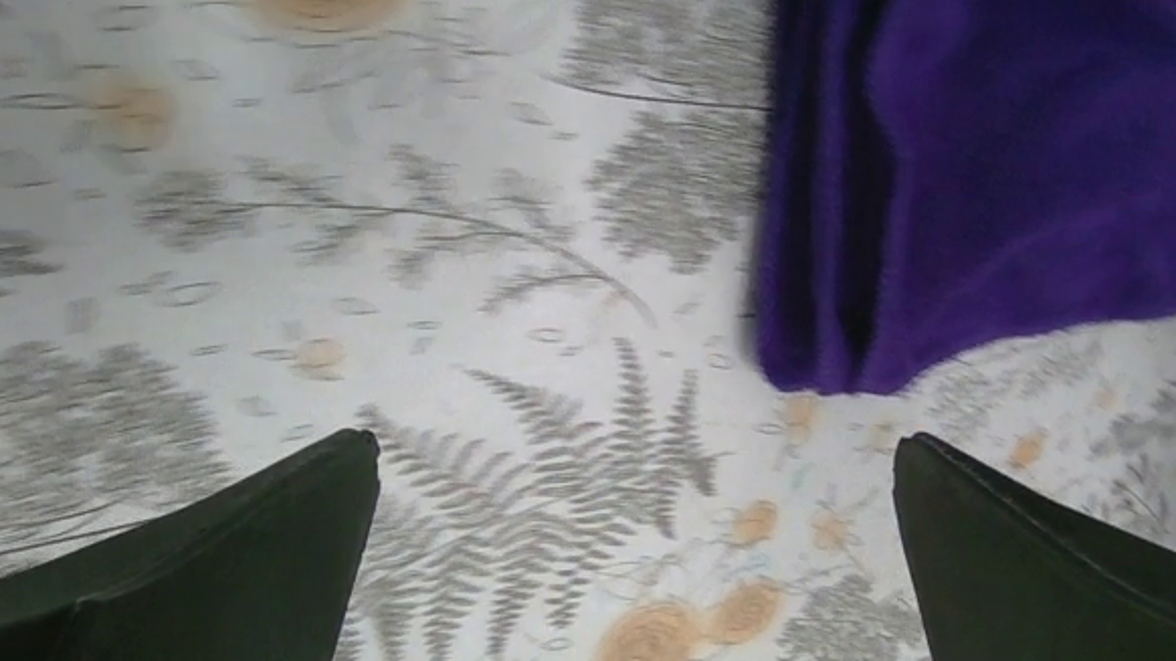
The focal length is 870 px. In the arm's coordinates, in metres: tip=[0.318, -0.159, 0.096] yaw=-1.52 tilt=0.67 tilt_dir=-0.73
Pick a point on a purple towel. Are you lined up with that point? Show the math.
Purple towel: at (1069, 61)
Spot straight below the gripper: (467, 286)
Gap right in the image ≈ 0.202 m
Gap up in the image ≈ 0.047 m
Image right, in the arm's axes = (cos(yaw), sin(yaw)) = (cos(-1.52), sin(-1.52)) = (0.051, -0.999)
Image up, in the arm's axes = (-sin(yaw), cos(yaw)) = (0.999, 0.051)
Move = gap right × image right + gap up × image up = 0.202 × (0.051, -0.999) + 0.047 × (0.999, 0.051) = (0.057, -0.199) m
Target = tip + move = (0.318, -0.159) + (0.057, -0.199) = (0.375, -0.358) m
Distance to move = √(0.057² + (-0.199)²) = 0.207 m
Lined up (within 0.02 m)? 0.207 ≥ 0.02, so no
